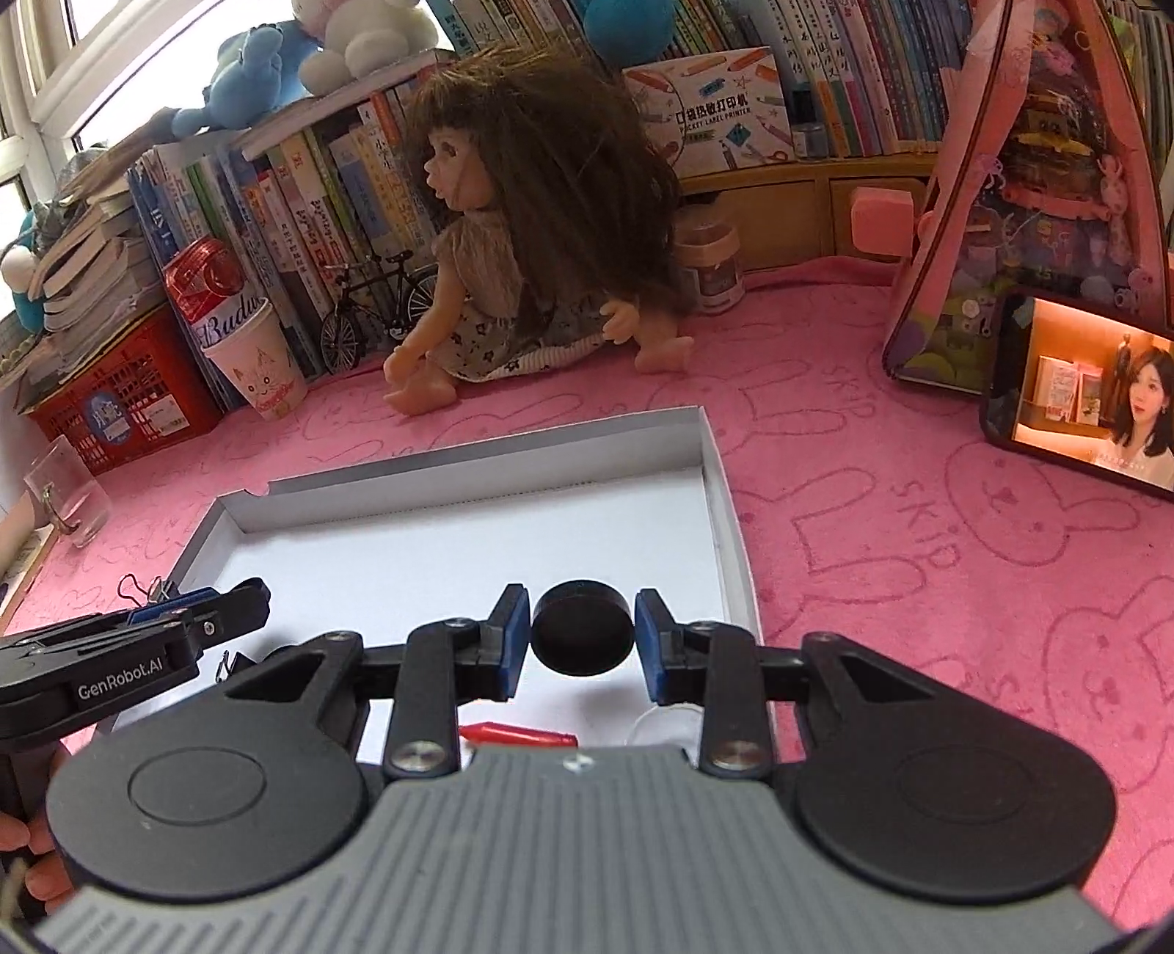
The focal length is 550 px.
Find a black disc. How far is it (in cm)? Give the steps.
Pixel: (580, 630)
Edge pixels: (582, 580), (582, 676)
Size in pixels = 676 − 580 = 96 px
Real size ≈ 2.7 cm
Depth = focal length × real size ÷ size in pixels = 550 × 2.7 ÷ 96 = 15.5 cm
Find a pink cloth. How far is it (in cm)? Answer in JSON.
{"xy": [1012, 577], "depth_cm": 16.4}
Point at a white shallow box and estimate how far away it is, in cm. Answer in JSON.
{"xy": [385, 548], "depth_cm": 26.8}
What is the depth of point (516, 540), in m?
0.250
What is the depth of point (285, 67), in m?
0.372
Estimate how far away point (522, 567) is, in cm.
23.7
